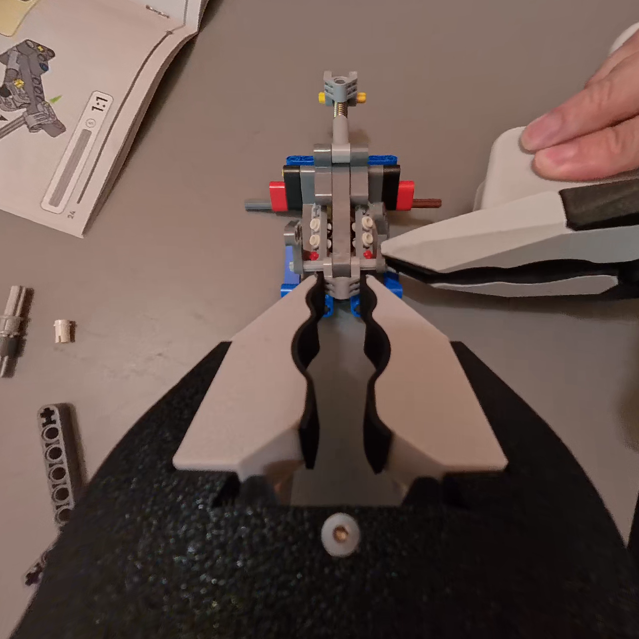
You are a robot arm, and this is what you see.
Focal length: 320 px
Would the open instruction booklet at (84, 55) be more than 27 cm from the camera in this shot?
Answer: No.
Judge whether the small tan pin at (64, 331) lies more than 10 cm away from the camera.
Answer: Yes.
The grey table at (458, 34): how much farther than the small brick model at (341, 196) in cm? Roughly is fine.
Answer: 7 cm.
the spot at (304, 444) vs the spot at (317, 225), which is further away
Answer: The spot at (317, 225).
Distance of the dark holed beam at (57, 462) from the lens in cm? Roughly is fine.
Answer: 14 cm.
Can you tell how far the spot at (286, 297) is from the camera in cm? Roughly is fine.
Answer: 12 cm.
